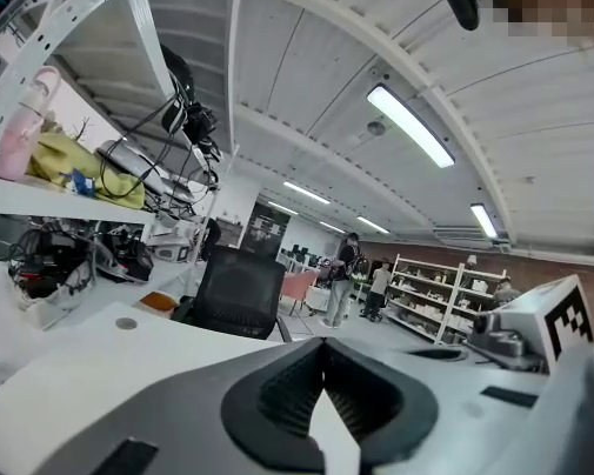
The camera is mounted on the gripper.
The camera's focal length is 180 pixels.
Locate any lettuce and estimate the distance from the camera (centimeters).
I can't see the lettuce here.
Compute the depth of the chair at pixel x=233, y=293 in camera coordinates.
It's about 100 centimetres away.
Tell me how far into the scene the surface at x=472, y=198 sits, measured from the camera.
214 centimetres.
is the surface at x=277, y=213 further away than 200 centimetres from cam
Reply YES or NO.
YES
